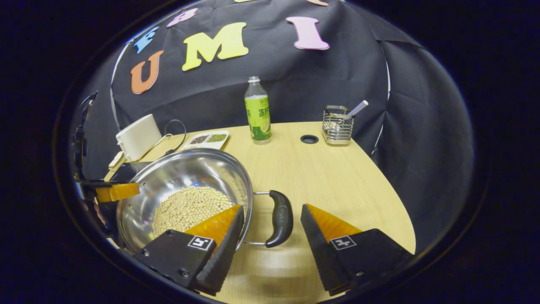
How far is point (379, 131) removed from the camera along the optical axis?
61.9 cm

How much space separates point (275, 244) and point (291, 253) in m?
0.08

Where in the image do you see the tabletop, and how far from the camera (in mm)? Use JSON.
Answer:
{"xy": [337, 177], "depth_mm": 246}

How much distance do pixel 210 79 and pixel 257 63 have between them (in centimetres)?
23.3

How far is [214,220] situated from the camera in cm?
10.6

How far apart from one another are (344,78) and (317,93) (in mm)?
180

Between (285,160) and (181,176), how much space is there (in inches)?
9.40

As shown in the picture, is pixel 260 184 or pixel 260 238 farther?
pixel 260 184

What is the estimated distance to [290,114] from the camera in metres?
0.62

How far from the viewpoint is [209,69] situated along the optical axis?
47.3 centimetres

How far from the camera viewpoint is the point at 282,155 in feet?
1.10

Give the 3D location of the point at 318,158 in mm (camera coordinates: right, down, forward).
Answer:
(112, 8, 307)

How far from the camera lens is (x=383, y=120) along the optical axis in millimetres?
567

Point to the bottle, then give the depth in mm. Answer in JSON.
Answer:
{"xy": [258, 112], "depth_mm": 334}

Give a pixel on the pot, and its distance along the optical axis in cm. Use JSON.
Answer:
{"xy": [190, 177], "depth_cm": 24.2}

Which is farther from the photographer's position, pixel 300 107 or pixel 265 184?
pixel 300 107

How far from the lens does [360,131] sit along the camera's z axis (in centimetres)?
64.1

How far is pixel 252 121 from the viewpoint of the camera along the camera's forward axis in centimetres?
35.6

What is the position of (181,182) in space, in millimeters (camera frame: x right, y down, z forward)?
(-190, 65, 237)

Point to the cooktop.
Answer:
(122, 173)

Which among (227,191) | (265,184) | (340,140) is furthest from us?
(340,140)
